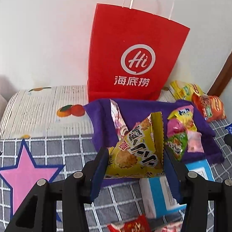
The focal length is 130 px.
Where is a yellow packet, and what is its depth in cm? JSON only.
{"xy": [137, 151], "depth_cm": 10.3}
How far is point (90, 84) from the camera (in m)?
0.306
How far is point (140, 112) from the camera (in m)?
0.374
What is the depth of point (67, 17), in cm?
23.3
